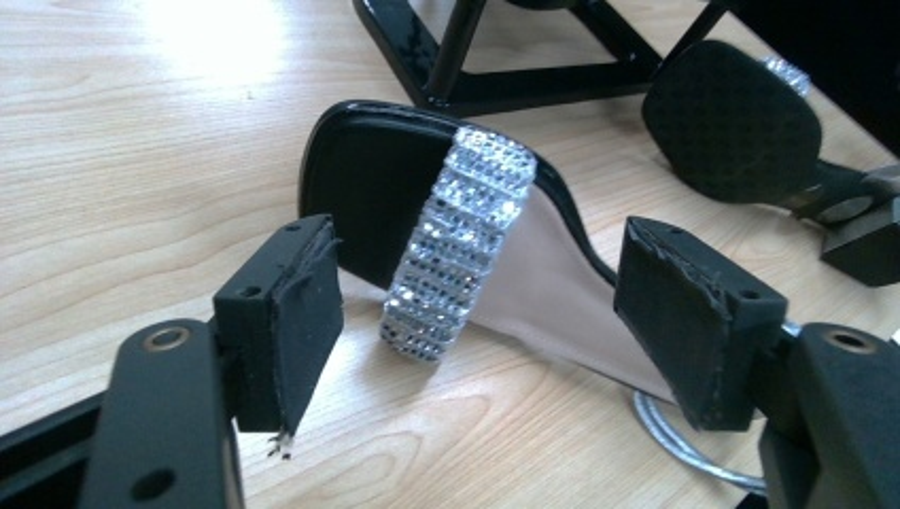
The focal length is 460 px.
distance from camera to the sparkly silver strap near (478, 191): 6 in
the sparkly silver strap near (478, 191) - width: 1 in
